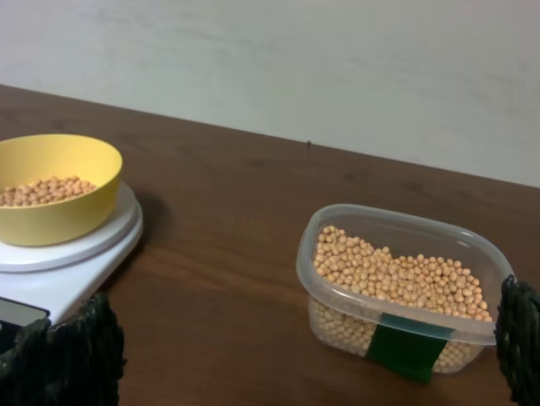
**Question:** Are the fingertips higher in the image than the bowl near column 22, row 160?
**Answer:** no

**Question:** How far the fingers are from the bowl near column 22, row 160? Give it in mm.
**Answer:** 350 mm

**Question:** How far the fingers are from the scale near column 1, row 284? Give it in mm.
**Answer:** 282 mm

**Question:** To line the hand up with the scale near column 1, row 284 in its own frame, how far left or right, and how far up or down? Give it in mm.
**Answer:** left by 217 mm; down by 103 mm

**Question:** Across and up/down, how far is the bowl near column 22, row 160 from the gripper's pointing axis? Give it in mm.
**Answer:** left by 247 mm; down by 42 mm

